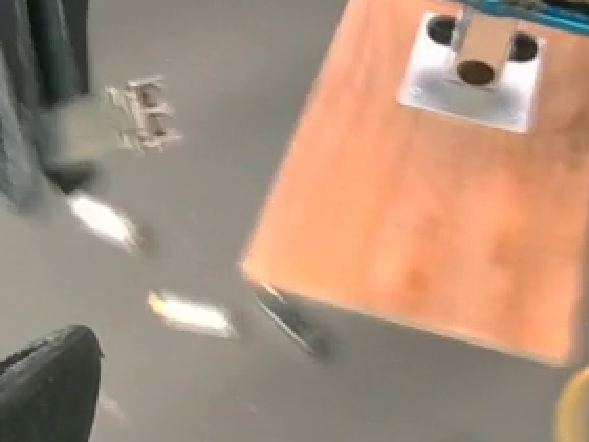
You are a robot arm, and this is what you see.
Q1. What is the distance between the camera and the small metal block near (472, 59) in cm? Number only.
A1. 55.7

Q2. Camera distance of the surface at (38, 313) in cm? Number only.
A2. 54.9

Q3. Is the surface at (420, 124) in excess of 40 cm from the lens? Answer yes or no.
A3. yes

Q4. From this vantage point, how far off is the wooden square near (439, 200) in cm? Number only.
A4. 57.7

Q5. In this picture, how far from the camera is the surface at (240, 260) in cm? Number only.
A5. 56.6

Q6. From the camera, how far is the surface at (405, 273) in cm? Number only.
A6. 54.7

